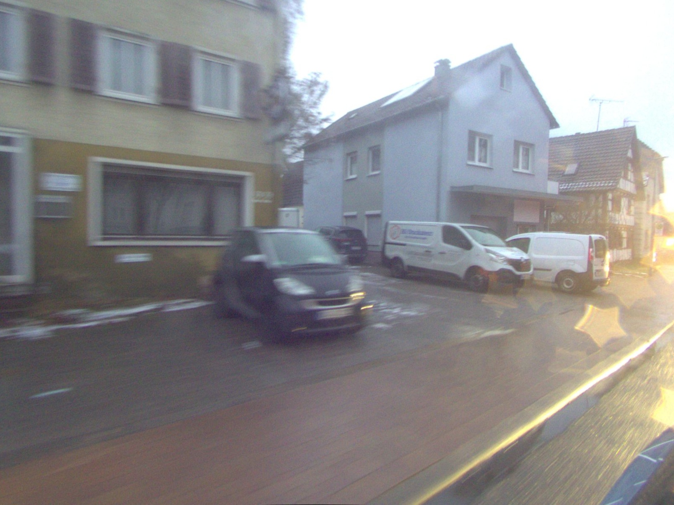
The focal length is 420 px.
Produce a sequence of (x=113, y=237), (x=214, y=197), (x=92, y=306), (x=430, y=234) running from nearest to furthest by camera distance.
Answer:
(x=92, y=306), (x=113, y=237), (x=214, y=197), (x=430, y=234)

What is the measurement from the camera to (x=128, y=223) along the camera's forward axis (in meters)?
8.26

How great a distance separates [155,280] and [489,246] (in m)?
8.71

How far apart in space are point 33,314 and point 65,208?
242 centimetres

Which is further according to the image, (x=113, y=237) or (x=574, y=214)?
(x=574, y=214)

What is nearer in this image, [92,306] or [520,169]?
[92,306]

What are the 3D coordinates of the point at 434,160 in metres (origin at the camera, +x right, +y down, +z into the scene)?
(3.74, -3.39, 16.23)

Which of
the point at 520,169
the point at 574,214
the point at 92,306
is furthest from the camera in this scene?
the point at 574,214

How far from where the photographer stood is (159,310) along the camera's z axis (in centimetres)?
705

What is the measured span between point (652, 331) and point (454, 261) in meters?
5.57

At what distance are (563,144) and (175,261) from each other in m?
29.9

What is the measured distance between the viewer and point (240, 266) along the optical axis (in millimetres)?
6286

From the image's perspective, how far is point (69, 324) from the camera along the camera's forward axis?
5.76 m

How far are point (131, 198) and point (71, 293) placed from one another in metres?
2.06

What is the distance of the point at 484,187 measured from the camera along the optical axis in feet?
50.0

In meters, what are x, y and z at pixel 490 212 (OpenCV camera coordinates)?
(6.16, -1.56, 17.12)

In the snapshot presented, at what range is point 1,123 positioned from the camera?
680 cm

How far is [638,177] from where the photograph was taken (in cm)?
3026

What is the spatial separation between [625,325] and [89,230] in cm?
1020

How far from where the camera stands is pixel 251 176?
30.7 feet

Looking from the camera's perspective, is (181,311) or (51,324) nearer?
(51,324)

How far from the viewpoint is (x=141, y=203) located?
27.1 ft

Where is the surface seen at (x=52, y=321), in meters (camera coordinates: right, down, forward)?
(-4.30, 1.00, 6.11)
